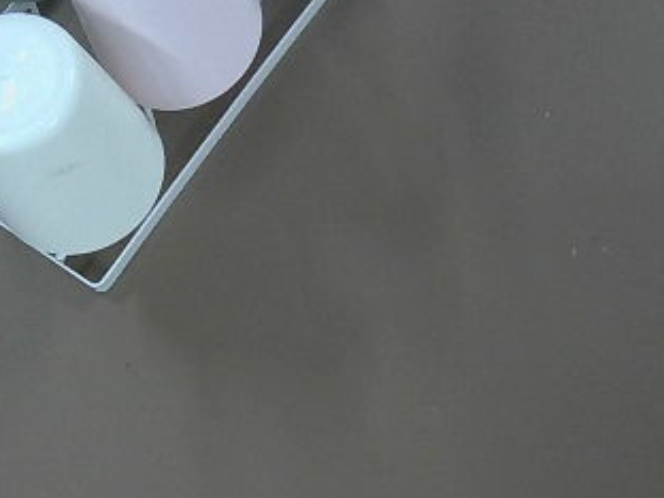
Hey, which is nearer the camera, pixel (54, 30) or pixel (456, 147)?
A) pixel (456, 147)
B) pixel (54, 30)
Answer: B)
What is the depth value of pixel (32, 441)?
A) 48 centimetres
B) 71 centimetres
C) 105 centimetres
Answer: A)
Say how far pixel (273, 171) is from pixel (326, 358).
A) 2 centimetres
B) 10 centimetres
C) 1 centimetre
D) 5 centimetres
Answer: B)
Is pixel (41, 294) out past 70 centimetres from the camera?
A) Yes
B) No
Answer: B)
